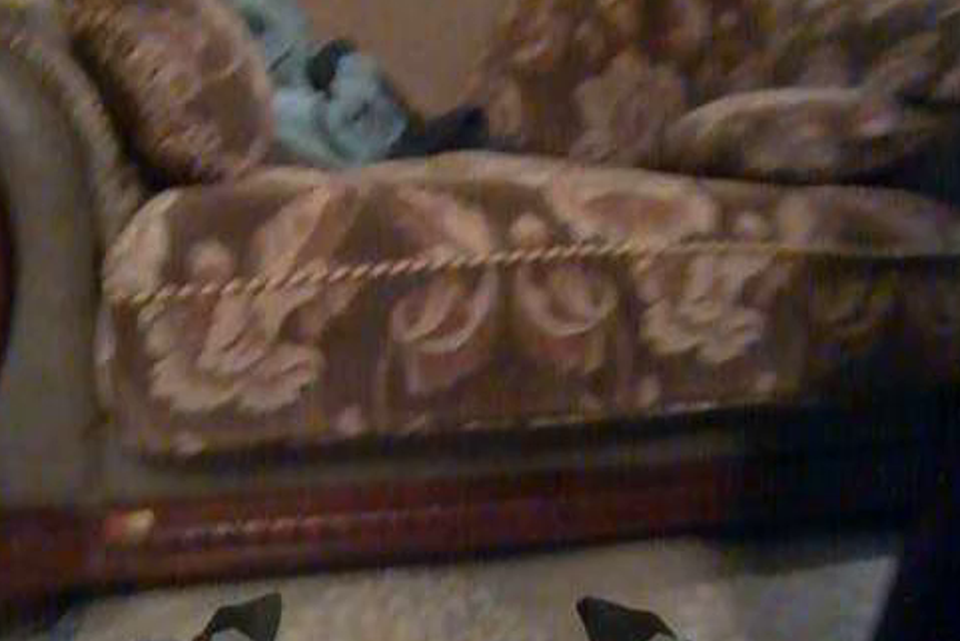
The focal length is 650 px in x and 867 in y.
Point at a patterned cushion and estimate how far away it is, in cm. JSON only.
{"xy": [178, 66], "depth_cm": 78.1}
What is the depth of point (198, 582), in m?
0.99
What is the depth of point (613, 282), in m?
0.82
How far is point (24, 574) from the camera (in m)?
0.83
